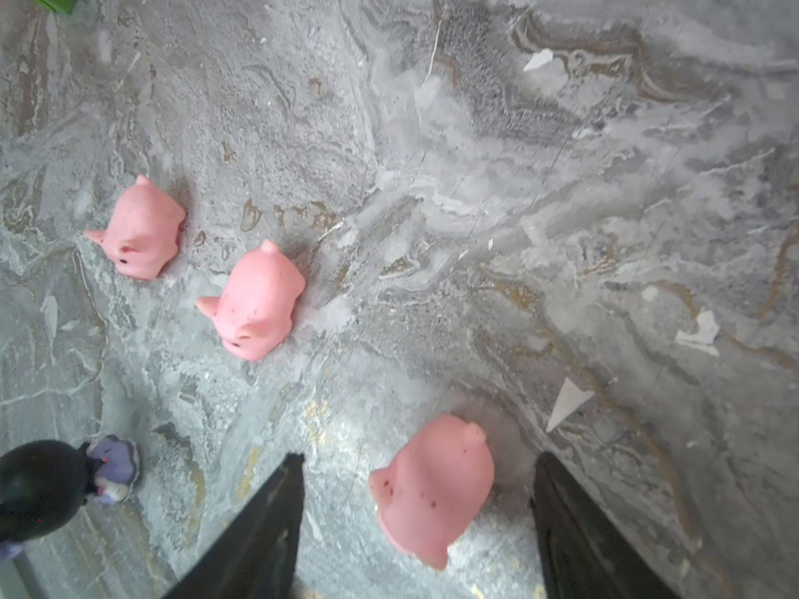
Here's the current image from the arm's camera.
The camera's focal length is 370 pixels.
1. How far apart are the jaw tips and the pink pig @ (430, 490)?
0.027 m
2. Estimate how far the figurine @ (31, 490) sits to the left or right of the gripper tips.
left by 0.152 m
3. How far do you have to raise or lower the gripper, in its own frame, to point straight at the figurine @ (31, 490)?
down by 0.049 m
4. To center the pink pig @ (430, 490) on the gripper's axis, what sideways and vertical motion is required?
right by 0.002 m, down by 0.024 m
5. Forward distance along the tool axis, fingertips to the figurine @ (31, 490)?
0.027 m
